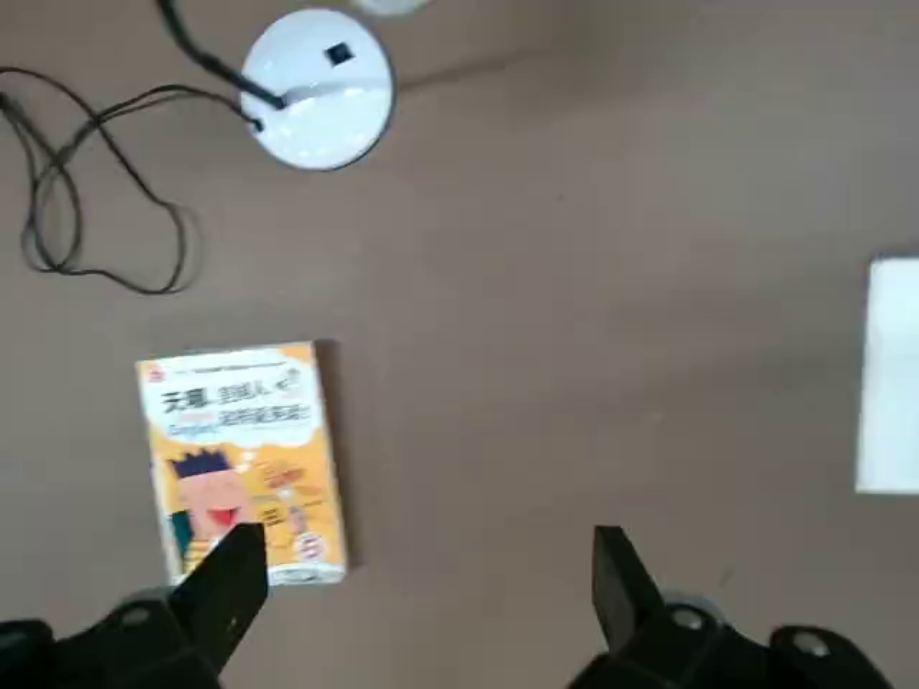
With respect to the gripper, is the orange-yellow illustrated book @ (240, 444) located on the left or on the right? left
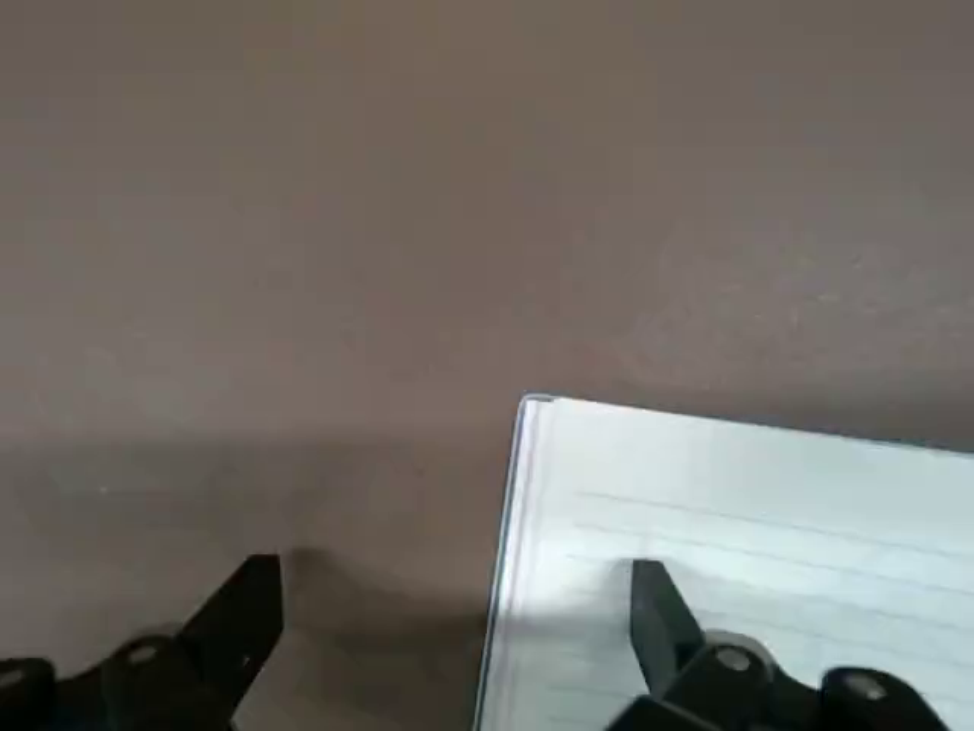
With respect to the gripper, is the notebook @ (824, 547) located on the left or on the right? right
